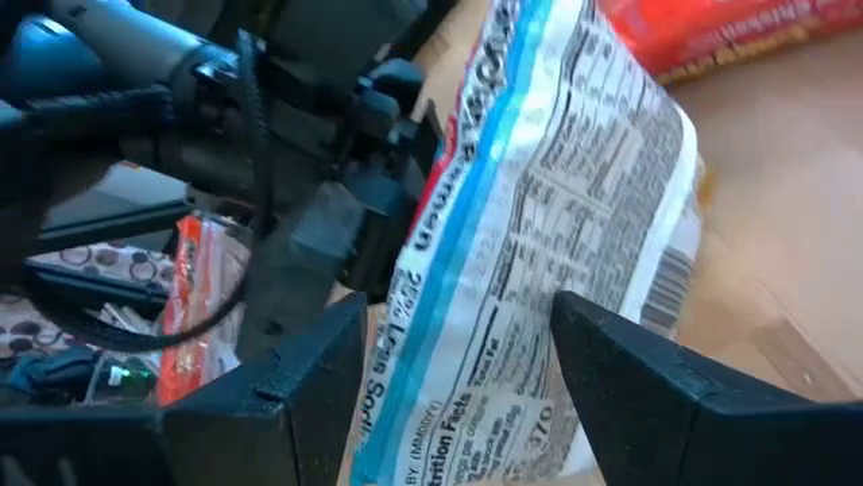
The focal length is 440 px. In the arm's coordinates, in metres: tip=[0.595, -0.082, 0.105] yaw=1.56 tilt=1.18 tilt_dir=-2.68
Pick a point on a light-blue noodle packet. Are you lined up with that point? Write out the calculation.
Light-blue noodle packet: pixel (541, 231)
Spot straight below the gripper: (636, 386)
Gap right in the picture ≈ 0.022 m (as if seen from straight overhead; perspective puts the point's pixel left of the landing spot)
Gap up in the picture ≈ 0.015 m
Picture right, in the arm's axes = (cos(yaw), sin(yaw)) = (cos(1.56), sin(1.56)) = (0.011, 1.000)
Picture up, in the arm's axes = (-sin(yaw), cos(yaw)) = (-1.000, 0.011)
Move = gap right × picture right + gap up × picture up = 0.022 × (0.011, 1.000) + 0.015 × (-1.000, 0.011) = (-0.015, 0.022) m
New position = tip + move = (0.595, -0.082) + (-0.015, 0.022) = (0.580, -0.060) m
Distance to move = √((-0.015)² + 0.022²) = 0.027 m
Lined up (within 0.02 m)? 0.027 ≥ 0.02, so no
